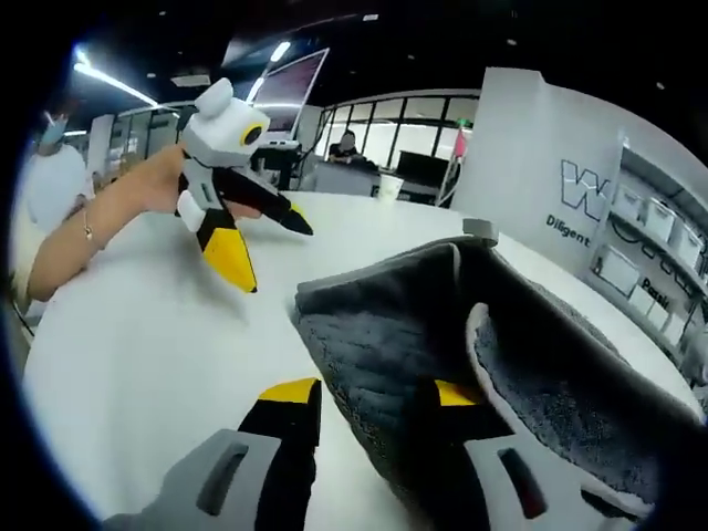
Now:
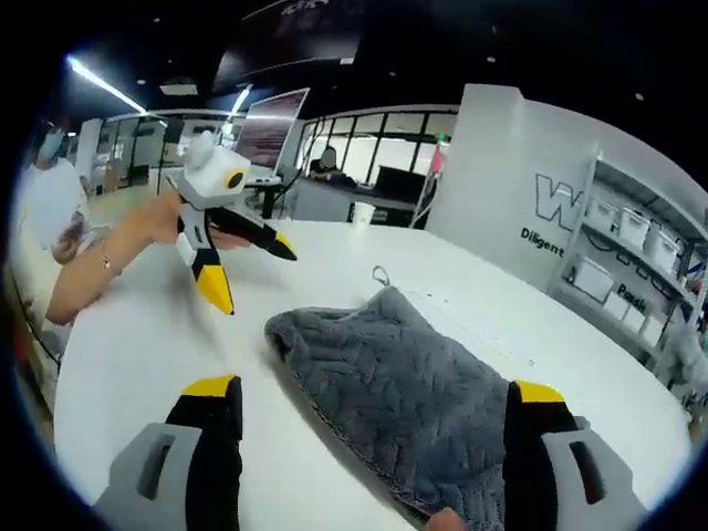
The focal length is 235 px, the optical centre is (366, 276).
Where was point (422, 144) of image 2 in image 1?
[443, 129]
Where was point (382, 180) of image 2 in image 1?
[403, 165]
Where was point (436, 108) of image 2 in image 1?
[457, 93]
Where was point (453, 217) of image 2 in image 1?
[477, 202]
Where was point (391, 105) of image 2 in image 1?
[410, 90]
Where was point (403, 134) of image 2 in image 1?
[423, 120]
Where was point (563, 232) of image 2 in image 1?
[589, 221]
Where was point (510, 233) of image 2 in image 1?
[535, 220]
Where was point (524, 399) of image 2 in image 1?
on the gripper
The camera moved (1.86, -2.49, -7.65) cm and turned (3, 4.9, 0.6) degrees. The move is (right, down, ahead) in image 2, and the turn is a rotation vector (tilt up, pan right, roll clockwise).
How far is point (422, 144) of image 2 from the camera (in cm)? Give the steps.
Match in image 1: (443, 129)
Lens distortion: too large to triangulate
Depth by eye ~ 340.4 cm
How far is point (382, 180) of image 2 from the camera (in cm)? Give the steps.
Match in image 1: (403, 165)
Lens distortion: too large to triangulate
Depth by eye ~ 370.5 cm
